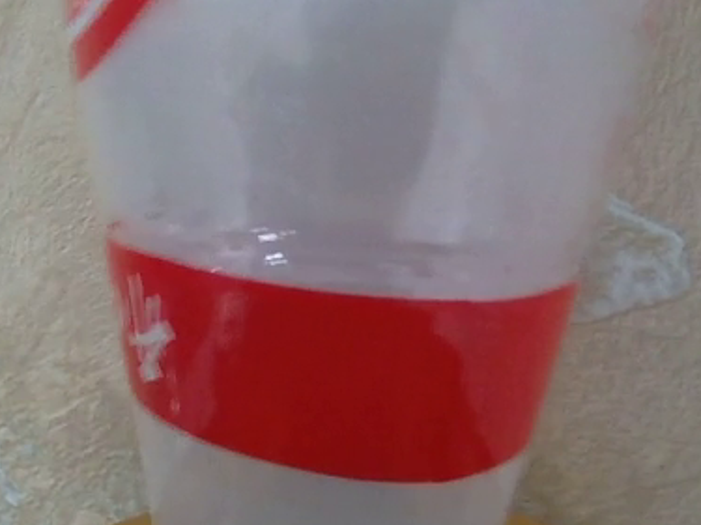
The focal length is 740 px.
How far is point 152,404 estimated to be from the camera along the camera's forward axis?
60mm

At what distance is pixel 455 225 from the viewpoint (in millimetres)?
54

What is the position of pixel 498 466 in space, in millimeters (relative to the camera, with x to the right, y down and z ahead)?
(12, 17, 61)

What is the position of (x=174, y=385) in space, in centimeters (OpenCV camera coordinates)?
(-1.4, 1.0, 5.8)

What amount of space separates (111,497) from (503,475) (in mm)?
62

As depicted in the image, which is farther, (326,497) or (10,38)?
(10,38)

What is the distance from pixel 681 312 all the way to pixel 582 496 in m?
0.025

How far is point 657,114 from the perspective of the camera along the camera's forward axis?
9.0cm

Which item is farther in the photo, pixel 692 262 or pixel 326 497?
pixel 692 262

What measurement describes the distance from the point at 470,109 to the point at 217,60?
0.058 ft

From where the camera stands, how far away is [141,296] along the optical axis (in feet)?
0.190

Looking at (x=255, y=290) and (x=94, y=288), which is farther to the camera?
(x=94, y=288)

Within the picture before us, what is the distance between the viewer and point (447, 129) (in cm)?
5.1

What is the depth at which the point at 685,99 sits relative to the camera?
0.294ft

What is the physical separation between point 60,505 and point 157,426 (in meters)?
0.053

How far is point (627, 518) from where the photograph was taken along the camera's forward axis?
0.091 m

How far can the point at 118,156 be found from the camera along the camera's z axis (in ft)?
0.189
